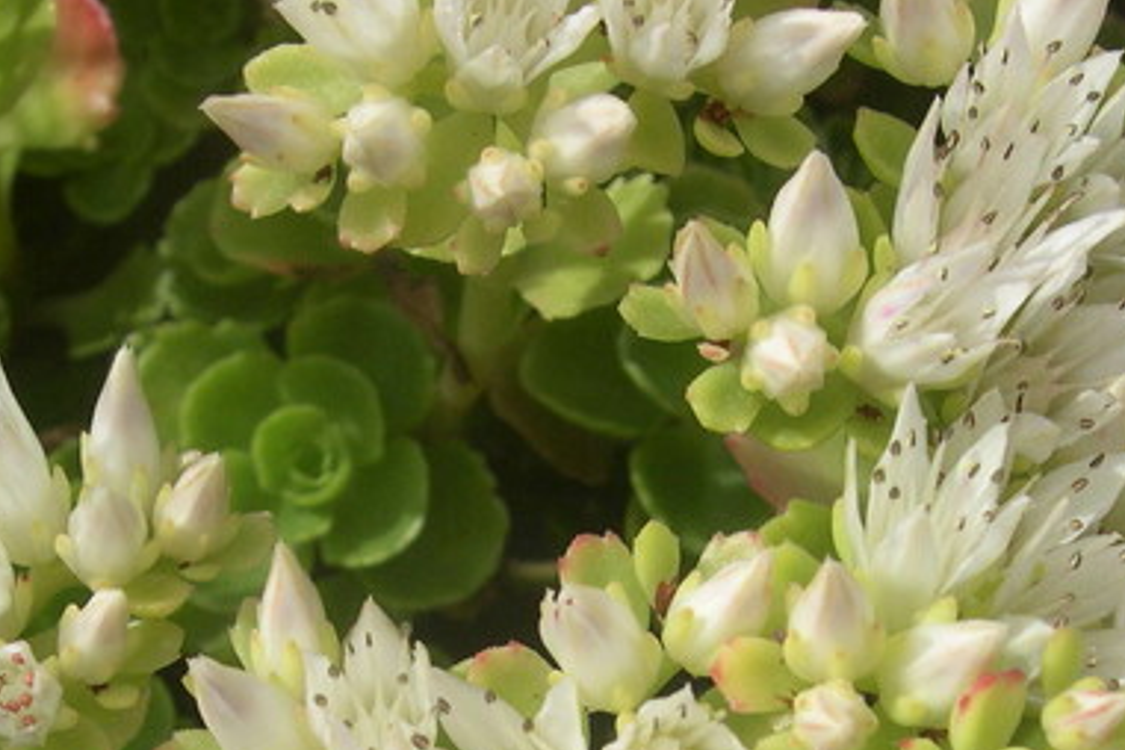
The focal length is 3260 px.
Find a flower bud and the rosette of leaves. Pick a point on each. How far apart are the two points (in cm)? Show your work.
Flower bud: pixel (783, 57), depth ≈ 16.7 cm
Rosette of leaves: pixel (338, 444), depth ≈ 18.3 cm
Offset across the image ≈ 3.0 cm
Depth offset = 18.3 - 16.7 = 1.6 cm
Total distance = sqrt(offset across the image^2 + depth offset^2) = sqrt(3.0^2 + 1.6^2) = 3.4 cm
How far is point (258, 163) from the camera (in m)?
0.169
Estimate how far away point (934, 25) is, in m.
0.167
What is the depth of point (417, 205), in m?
0.169
